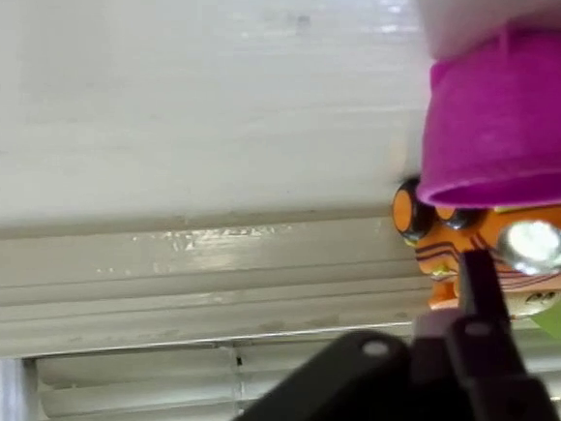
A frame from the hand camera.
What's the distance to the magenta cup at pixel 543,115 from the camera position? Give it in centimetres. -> Roughly 14.0cm.
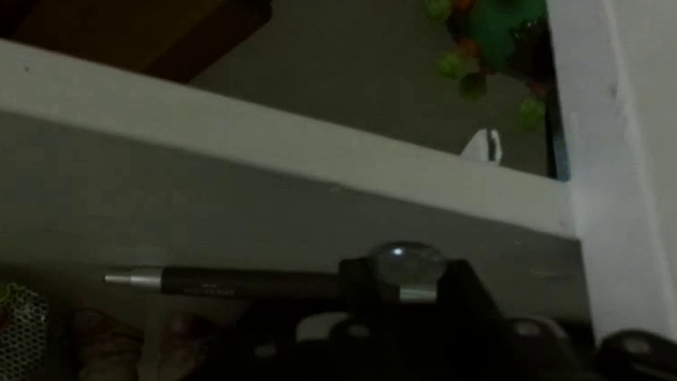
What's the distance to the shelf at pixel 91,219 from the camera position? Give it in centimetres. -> Roughly 21.0cm.
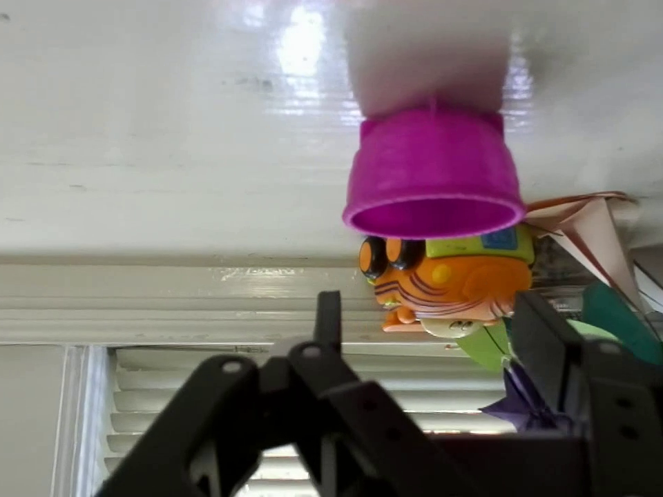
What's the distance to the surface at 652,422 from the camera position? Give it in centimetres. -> Roughly 8.9cm.
